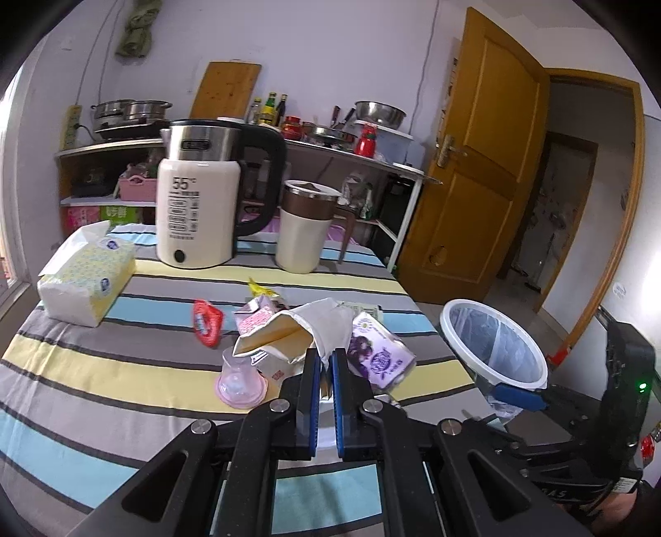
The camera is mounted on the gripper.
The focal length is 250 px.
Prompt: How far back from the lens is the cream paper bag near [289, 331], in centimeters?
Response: 14.5

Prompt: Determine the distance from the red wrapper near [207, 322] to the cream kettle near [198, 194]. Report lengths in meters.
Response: 0.184

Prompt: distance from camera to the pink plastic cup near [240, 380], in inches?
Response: 7.4

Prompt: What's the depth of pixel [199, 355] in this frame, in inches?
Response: 8.7

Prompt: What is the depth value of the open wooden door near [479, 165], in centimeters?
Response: 108.6

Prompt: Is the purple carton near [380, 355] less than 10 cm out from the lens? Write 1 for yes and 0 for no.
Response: 0

